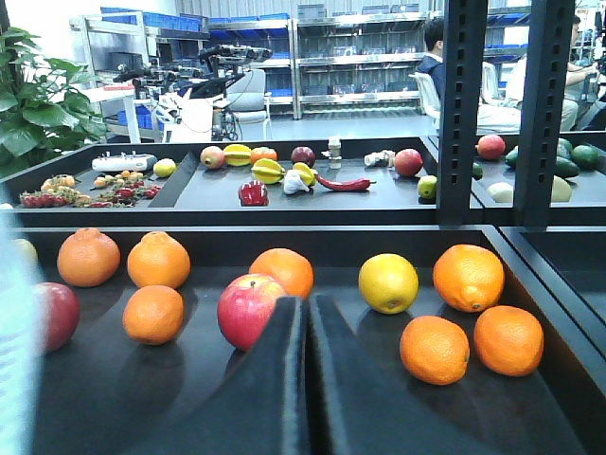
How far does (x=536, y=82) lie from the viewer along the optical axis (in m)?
0.721

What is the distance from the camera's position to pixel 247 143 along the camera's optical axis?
159.7 centimetres

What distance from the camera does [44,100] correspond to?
2.371 meters

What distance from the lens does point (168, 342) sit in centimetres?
62.8

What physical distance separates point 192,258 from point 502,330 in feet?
1.754

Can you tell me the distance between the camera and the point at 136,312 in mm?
594

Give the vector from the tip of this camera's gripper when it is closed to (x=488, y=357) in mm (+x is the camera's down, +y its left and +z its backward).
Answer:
(128, -206, -401)

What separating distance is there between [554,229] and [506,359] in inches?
13.30

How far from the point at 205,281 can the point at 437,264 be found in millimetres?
381

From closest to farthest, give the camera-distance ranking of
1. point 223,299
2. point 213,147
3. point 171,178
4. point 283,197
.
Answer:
point 223,299 < point 283,197 < point 171,178 < point 213,147

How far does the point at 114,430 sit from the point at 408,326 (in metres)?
0.329

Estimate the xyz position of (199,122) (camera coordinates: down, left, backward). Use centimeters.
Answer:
(-66.6, 73.6, -342.6)

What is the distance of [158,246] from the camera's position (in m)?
0.737

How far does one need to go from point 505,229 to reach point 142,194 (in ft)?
2.967

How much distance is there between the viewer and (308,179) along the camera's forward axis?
1232 millimetres

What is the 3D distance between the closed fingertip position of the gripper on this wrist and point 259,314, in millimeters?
453

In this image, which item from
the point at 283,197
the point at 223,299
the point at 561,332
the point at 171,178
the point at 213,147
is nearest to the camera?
the point at 561,332

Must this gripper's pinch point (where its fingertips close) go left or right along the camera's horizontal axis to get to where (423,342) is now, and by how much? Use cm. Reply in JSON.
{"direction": "right", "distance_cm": 13.2}

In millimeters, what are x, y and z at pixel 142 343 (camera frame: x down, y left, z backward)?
(171, 209, -628)

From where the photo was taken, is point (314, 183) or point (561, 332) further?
point (314, 183)

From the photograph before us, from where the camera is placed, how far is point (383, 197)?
3.852 feet

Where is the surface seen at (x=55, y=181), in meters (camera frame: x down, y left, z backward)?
(-0.094, 0.702, -1.360)

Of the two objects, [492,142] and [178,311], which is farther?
[492,142]

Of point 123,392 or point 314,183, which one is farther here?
point 314,183

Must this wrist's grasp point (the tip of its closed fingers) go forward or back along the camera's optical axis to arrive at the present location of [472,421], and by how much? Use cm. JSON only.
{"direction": "forward", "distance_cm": 35.4}

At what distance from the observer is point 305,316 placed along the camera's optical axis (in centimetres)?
10.5
